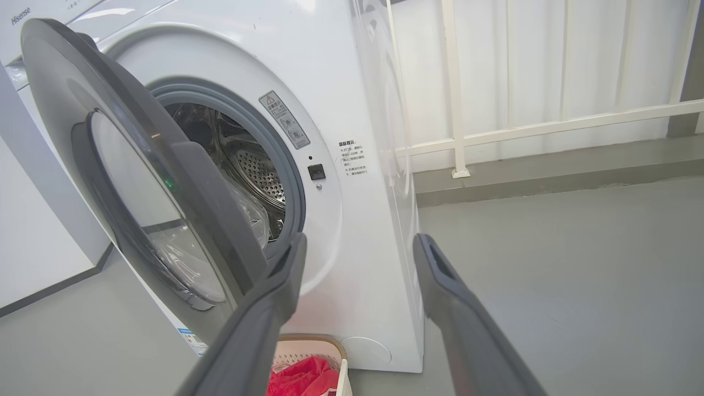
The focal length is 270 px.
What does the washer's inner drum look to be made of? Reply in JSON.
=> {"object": "inner drum", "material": "metal"}
Give me the range from the camera to pixel x=344, y=133. A rough figure will do.
=> 32cm
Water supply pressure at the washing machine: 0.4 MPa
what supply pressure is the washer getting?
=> The washer's supply pressure is 0.4 MPa.
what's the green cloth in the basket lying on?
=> The cloth is red, not green.
Please give distance of pixel x=546, y=93 from the white railing at x=495, y=136. A rough figure will do.
=> 21cm
Which sits further from the lens, pixel x=64, y=223 or pixel x=546, y=93?
=> Pixel x=64, y=223
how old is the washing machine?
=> Can't tell the washer's age from a photo.
Is the camera more than 50cm away from the white railing at x=495, y=136? (Y/N)
=> Y
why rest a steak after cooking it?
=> Resting lets the meat hold on to more of its juices when you cut it.
